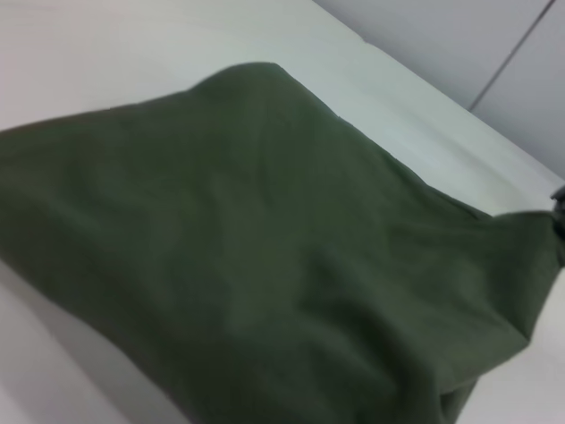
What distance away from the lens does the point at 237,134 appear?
313mm

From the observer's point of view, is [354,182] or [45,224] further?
[354,182]

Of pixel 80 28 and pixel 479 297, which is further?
pixel 80 28

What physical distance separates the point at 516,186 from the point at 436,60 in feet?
0.98

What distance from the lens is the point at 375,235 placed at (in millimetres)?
336

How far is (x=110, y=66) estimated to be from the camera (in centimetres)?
40.5

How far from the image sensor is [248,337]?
0.21 metres

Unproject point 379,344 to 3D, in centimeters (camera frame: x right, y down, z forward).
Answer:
(4.2, 5.8, 23.9)

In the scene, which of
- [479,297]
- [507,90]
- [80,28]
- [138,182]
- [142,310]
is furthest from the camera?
[507,90]

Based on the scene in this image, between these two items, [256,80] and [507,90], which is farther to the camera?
[507,90]

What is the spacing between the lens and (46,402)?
0.617ft

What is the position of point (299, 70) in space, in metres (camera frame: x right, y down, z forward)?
(0.018, -0.158, 0.608)

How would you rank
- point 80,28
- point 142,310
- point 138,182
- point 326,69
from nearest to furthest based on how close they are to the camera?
point 142,310
point 138,182
point 80,28
point 326,69

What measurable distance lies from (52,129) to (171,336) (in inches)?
4.75

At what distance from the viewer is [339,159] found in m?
0.34

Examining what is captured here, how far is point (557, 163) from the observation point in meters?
0.80

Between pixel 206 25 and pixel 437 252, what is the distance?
37.1cm

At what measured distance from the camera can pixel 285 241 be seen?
28.1 cm

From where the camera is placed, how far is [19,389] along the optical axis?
18.7 cm

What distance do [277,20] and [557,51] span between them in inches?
15.34

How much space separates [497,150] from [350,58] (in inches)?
9.07

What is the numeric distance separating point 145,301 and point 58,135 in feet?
0.32

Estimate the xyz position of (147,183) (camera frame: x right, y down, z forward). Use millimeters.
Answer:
(-64, -13, 257)
